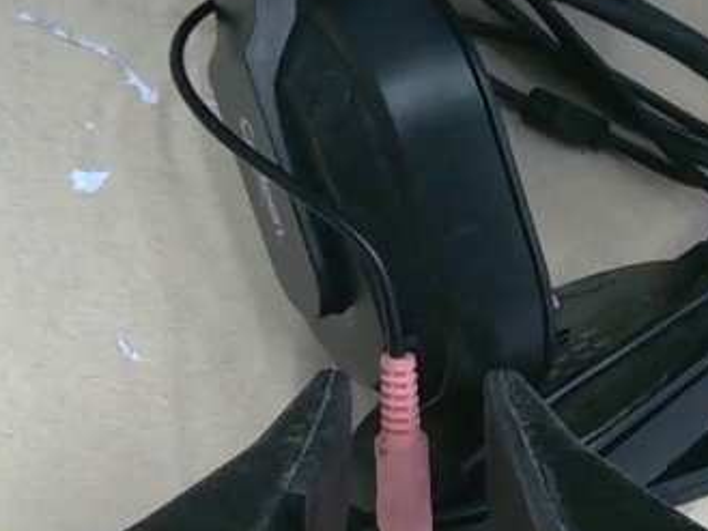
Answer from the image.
Tell me the distance from the camera to pixel (186, 420). No need to be exact. Say it as you would aloud.
twenty-one centimetres
In this photo, does pixel (485, 250) lie less than 30 centimetres from the point the shot was taken from? Reply YES or NO.
YES
distance from camera to pixel (655, 69)? No need to be exact. Say it as you would aloud.
twenty-three centimetres
How much distance separates the camera from pixel (69, 246)? No need to be exact. Say it as you would aloud.
twenty centimetres
how far is it pixel (291, 413) to pixel (655, 69)
No need to be exact. Say it as you would aloud.
fifteen centimetres
What's the range from the camera to pixel (291, 413)? No need to be exact. Say it as you would aloud.
twelve centimetres
